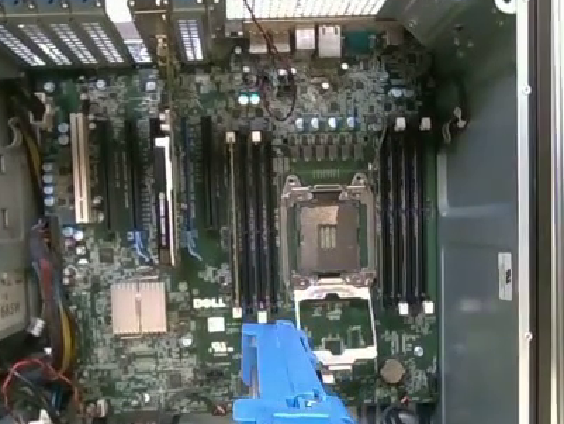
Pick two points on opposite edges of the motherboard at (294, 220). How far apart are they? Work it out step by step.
Real size ≈ 31.1 cm
Opposite edges: (60, 229), (434, 215)
Apparent size = √((434 - 60)² + (229 - 215)²) = 374 px
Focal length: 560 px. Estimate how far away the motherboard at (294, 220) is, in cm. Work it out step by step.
Depth = focal length · real size / apparent size = 560 · 31.1 / 374 = 46.6 cm
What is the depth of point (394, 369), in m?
0.478
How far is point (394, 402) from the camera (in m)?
0.487
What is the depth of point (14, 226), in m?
0.418
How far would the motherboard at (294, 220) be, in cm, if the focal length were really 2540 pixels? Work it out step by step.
Depth = focal length · real size / apparent size = 2540 · 31.1 / 374 = 211.2 cm
